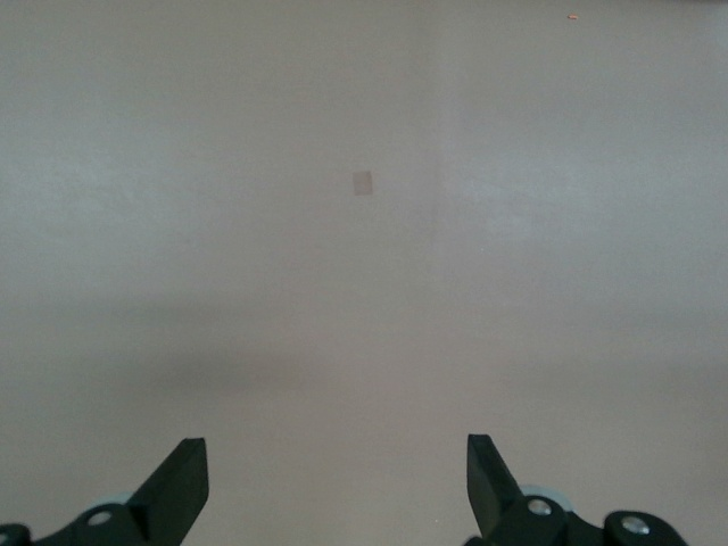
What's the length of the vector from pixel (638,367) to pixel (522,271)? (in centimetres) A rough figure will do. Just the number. 21
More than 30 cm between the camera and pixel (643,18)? Yes.
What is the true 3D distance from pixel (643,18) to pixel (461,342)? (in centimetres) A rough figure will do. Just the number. 48
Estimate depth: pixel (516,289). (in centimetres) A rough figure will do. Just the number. 59
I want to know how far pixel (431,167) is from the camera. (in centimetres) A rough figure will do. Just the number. 57
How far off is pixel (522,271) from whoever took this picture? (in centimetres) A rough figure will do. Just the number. 58
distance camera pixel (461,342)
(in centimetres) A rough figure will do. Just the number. 59
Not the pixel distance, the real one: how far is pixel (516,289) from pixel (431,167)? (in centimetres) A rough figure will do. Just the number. 20
